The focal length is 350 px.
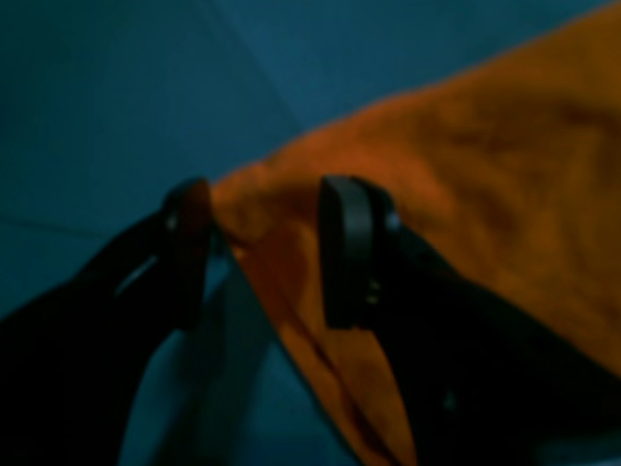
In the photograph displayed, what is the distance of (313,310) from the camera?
0.443 feet

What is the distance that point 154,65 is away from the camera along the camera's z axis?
0.408ft

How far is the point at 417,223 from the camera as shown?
0.133 meters

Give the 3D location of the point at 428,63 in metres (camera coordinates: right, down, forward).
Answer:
(0.041, -0.060, 0.129)

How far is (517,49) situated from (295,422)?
0.161 metres

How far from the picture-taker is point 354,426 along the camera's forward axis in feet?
0.465

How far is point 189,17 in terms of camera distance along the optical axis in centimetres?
12.4

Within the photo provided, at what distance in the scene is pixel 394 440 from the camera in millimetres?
140

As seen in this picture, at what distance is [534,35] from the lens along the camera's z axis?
0.428 feet

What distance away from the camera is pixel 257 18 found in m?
0.125

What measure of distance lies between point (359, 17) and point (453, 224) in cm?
8.2

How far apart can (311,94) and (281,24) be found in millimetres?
27

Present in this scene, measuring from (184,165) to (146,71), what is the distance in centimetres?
3.7

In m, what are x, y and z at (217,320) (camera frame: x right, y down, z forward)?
(-0.037, 0.034, 0.136)

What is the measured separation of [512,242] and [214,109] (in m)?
0.120

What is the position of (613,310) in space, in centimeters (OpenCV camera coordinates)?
(11.1, 2.9, 13.8)

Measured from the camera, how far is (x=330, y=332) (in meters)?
0.136

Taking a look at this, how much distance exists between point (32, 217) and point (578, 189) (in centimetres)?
20.5
